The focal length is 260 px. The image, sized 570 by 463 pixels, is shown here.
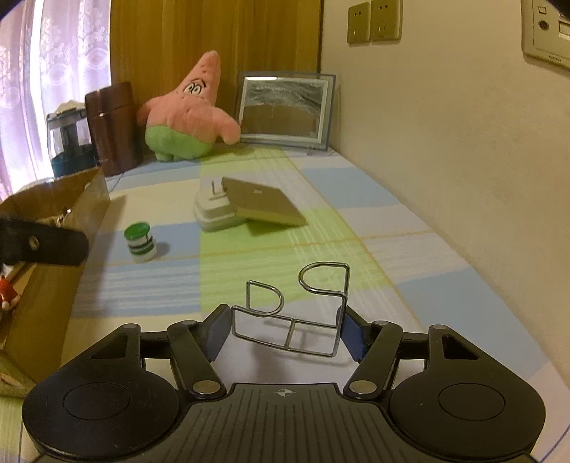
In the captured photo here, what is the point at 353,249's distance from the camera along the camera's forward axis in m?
0.280

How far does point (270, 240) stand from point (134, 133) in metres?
0.424

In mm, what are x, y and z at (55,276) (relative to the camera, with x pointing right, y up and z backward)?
(-206, -27, -173)

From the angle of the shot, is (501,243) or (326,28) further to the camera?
(326,28)

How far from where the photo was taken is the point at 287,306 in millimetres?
217

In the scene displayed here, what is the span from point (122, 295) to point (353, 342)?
0.707ft

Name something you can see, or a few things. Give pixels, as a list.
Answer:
- wall socket plate (547,30)

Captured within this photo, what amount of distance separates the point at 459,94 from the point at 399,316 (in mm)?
263

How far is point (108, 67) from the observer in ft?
3.097

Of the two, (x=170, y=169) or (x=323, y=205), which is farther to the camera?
(x=170, y=169)

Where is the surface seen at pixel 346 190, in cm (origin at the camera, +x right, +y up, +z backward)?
(9.7, 8.6, -39.8)

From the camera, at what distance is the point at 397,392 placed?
0.174ft

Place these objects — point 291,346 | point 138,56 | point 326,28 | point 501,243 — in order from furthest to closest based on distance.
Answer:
point 326,28 > point 138,56 > point 501,243 > point 291,346

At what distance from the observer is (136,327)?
0.082 metres

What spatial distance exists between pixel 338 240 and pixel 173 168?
0.356 meters

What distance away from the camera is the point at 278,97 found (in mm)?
512

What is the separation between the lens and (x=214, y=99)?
0.490 m

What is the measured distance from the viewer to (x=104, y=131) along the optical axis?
41.8cm
